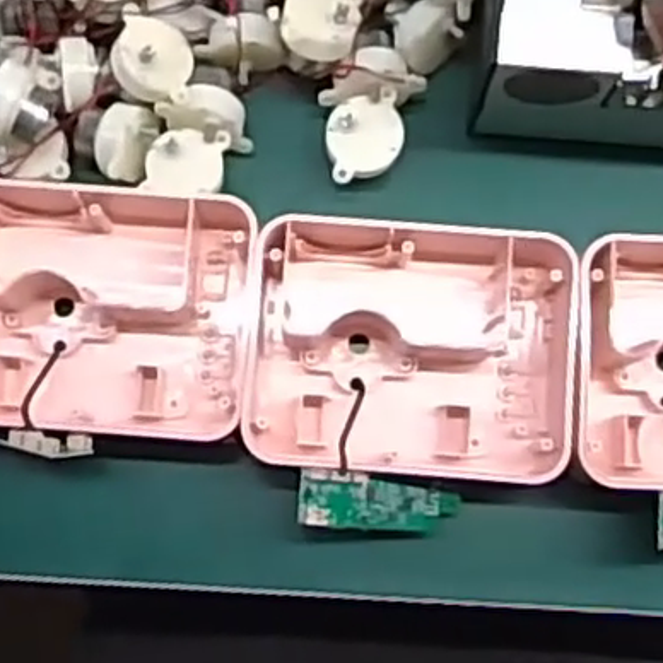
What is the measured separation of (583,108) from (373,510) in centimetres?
18.5

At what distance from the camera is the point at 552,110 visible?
0.450m

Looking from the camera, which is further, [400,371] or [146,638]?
[146,638]

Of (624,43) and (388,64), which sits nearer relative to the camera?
(624,43)

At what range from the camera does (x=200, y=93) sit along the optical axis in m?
0.448

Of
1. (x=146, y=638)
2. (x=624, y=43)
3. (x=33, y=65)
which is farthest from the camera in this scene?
(x=146, y=638)

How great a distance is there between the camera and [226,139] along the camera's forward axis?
456 millimetres

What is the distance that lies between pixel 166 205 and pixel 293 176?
64mm

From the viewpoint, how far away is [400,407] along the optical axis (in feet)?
1.486

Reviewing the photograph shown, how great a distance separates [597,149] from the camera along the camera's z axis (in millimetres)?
477

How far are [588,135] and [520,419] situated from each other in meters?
0.122

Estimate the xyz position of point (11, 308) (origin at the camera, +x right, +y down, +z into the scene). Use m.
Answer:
(-0.136, -0.010, 0.455)

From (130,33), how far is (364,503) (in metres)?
0.210

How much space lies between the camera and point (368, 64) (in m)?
0.451

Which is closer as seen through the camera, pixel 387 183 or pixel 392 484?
pixel 392 484

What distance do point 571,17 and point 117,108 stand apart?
0.608 feet

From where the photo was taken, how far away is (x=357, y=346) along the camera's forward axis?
1.503ft

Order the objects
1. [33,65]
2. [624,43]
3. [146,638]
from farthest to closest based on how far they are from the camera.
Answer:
[146,638]
[33,65]
[624,43]

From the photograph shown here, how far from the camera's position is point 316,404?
44.5 cm

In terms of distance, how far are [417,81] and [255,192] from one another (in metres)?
0.085

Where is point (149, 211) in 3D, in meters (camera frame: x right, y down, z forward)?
(-0.075, -0.050, 0.447)

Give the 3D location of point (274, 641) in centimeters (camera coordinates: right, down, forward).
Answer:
(-3.1, 16.8, 58.1)

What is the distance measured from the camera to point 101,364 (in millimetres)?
456
